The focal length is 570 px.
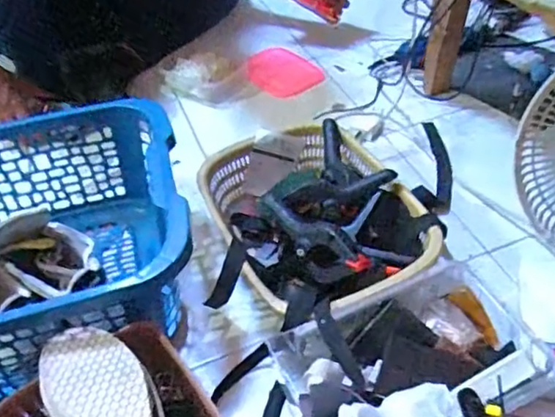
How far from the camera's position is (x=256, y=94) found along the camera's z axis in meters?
1.10

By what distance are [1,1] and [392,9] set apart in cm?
80.7

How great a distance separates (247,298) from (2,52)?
68.5 centimetres

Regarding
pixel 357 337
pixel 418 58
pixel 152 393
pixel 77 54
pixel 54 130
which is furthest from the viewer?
pixel 77 54

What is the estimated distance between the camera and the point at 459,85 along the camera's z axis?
1.10 meters

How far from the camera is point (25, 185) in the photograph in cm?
86.5

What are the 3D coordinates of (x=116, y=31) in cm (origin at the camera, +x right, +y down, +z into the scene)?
(-35.3, -38.5, 124.3)

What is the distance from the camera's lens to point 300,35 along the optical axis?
1256mm

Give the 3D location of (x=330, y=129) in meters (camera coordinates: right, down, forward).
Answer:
(0.078, -0.116, 0.840)

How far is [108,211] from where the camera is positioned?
89.7 centimetres

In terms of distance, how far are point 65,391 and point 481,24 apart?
3.257 ft

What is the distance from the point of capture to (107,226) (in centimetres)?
87.8

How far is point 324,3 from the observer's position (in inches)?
44.78

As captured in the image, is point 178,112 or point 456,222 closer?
point 456,222

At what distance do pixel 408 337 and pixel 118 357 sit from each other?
0.982ft

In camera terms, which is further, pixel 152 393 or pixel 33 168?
pixel 33 168

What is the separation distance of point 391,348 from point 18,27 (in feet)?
2.96

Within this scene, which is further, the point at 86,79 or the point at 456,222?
the point at 86,79

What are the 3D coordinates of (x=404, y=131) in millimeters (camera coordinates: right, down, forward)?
(214, -129, 962)

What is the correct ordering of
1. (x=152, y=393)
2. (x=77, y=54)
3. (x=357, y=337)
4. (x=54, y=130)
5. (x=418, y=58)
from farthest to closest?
(x=77, y=54) > (x=418, y=58) > (x=54, y=130) > (x=357, y=337) > (x=152, y=393)

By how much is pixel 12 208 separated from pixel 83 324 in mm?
355

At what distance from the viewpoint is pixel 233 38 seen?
123.6 centimetres

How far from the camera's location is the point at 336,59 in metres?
1.17
